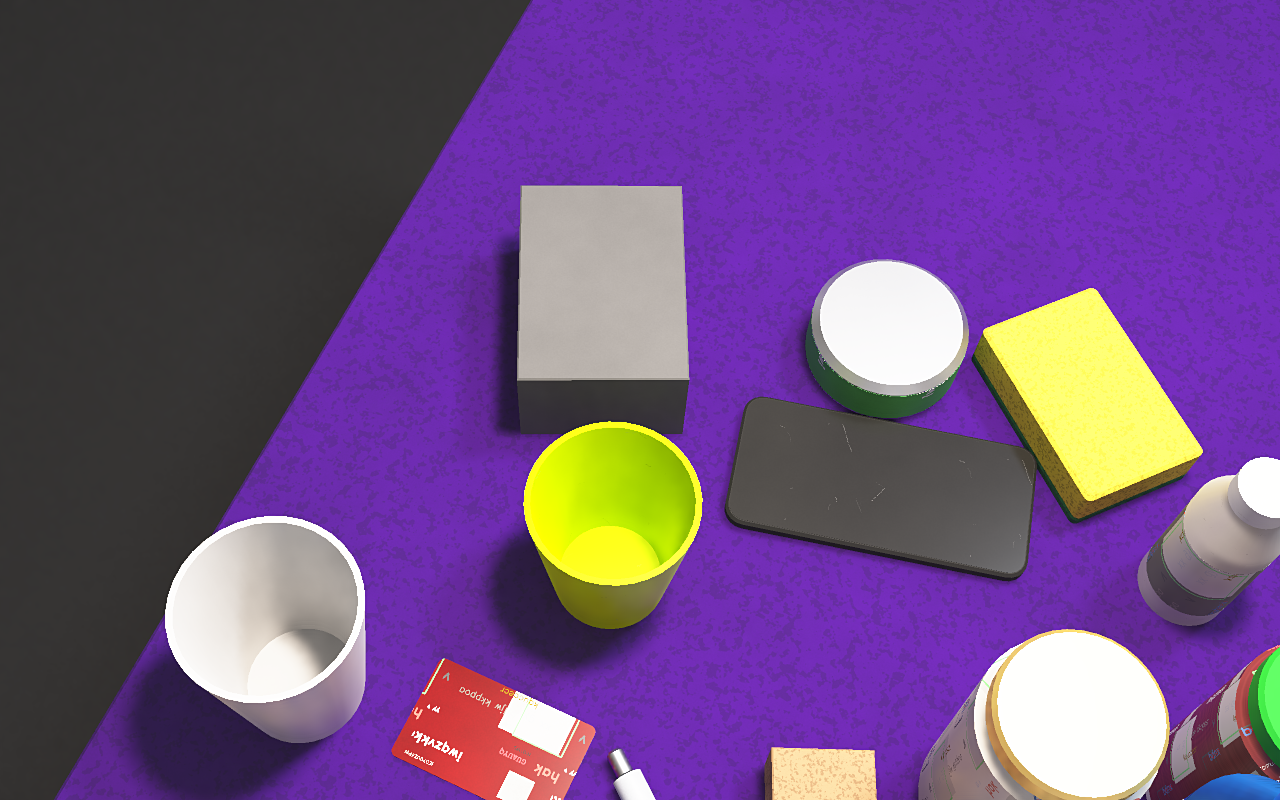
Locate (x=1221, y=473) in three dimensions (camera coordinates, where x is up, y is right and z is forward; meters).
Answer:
(-0.040, 0.313, 0.855)

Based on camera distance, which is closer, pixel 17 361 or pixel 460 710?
pixel 460 710

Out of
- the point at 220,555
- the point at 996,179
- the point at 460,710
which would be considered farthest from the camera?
the point at 996,179

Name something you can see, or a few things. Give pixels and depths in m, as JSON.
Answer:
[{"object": "can", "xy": [886, 338], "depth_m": 0.846}, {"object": "phone", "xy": [883, 488], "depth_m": 0.835}]

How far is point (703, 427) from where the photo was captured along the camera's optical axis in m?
0.857

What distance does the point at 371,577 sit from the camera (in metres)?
0.811

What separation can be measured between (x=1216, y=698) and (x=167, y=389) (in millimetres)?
1413

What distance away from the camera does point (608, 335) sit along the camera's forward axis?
2.657 feet

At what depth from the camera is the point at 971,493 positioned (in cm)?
83.5

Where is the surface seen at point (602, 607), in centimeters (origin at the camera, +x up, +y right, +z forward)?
(-9.9, -1.8, 75.7)

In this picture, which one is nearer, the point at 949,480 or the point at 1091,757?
the point at 1091,757

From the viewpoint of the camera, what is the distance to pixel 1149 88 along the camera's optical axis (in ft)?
3.201

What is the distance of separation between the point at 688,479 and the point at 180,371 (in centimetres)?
125.2

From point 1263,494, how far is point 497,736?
37.6 centimetres

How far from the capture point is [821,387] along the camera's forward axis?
0.866 meters

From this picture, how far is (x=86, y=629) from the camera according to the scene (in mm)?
1712

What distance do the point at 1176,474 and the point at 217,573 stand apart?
490 mm

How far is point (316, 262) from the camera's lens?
1937 mm
